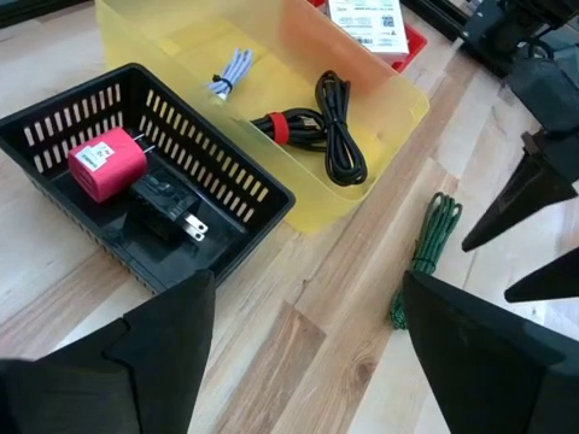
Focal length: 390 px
**Question:** Which is more close to camera, point [331, 47] or point [230, 198]?
Options: point [230, 198] | point [331, 47]
**Answer:** point [230, 198]

**Question:** Depth to point [520, 193], please.
Options: 9 inches | 30 inches | 17 inches | 55 inches
**Answer:** 9 inches

**Question:** How much distance separates the camera from point [10, 195]?
Options: 10 inches | 19 inches
**Answer:** 10 inches

**Question:** I want to know how far point [68, 165] is from point [100, 295].
Options: 7 inches | 2 inches | 4 inches | 14 inches
**Answer:** 4 inches

